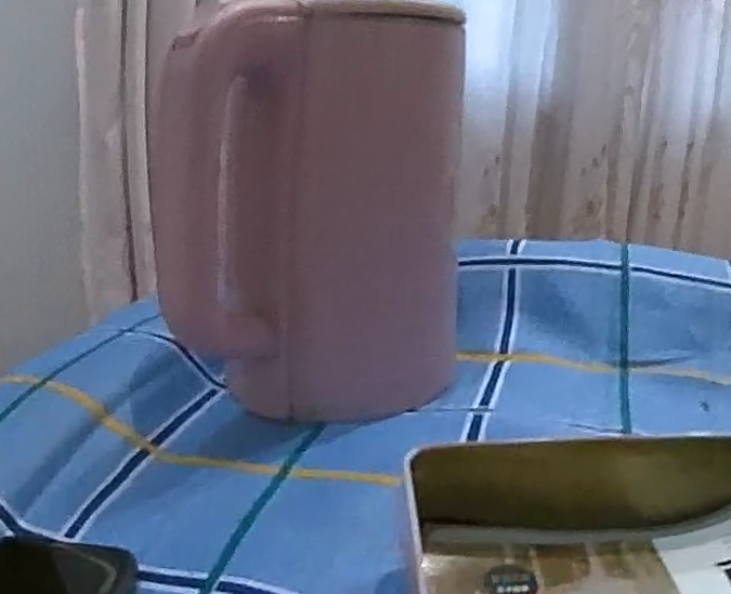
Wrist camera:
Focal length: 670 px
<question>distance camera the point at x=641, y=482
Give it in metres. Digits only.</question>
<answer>0.228</answer>
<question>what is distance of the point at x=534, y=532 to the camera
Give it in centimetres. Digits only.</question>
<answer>23.2</answer>
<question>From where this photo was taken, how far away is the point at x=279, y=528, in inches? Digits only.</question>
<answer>9.8</answer>
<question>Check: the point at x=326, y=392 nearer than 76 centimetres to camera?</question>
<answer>Yes</answer>
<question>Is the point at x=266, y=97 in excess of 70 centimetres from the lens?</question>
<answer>No</answer>
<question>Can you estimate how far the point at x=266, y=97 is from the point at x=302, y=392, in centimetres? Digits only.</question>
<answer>14.6</answer>
